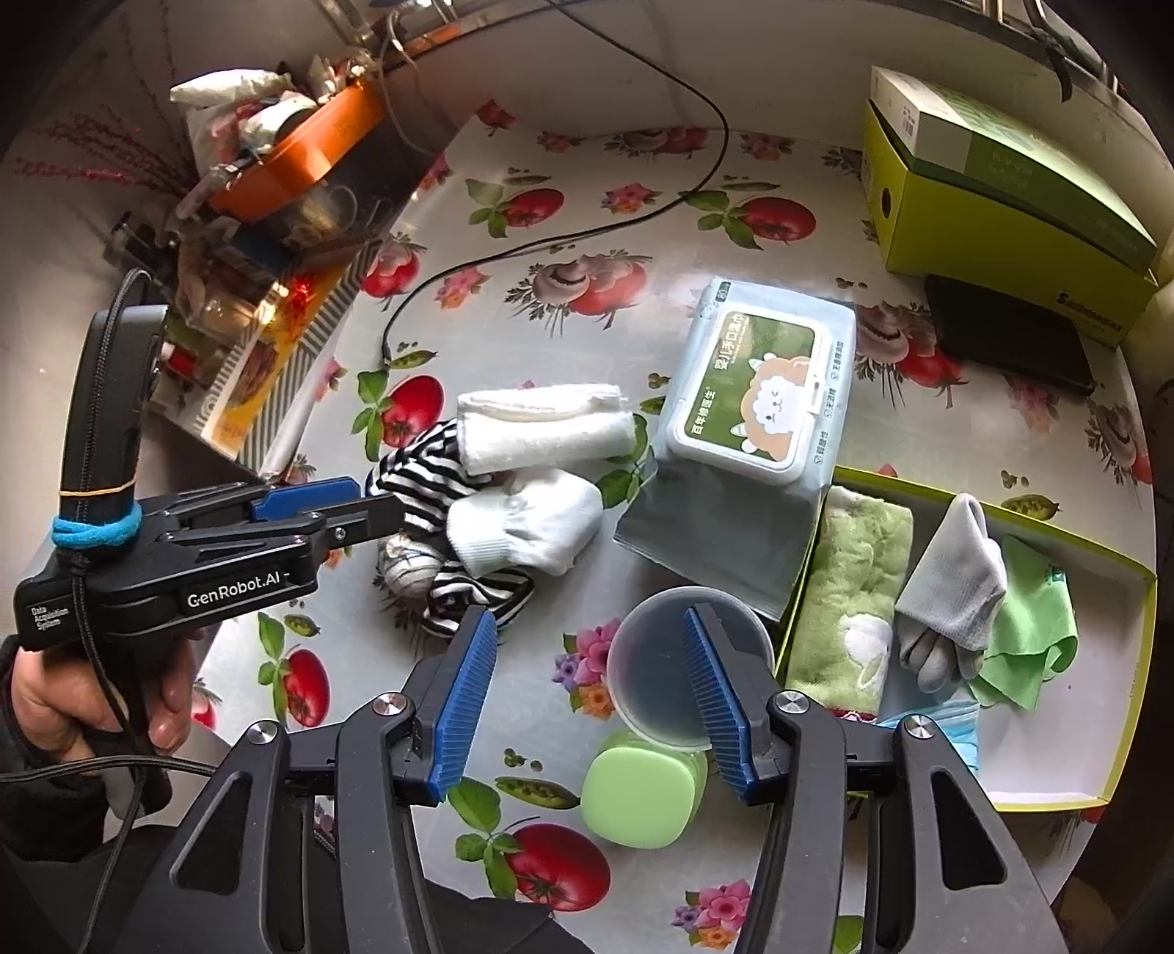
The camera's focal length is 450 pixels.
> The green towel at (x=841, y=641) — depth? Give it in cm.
~17.2 centimetres
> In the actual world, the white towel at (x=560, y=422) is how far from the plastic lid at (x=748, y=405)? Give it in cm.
~11.2 centimetres
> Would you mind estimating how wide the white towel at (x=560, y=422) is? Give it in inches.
~1.8 inches
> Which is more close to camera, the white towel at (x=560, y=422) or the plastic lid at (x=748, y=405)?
The plastic lid
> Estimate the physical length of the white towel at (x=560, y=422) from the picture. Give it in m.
~0.103 metres
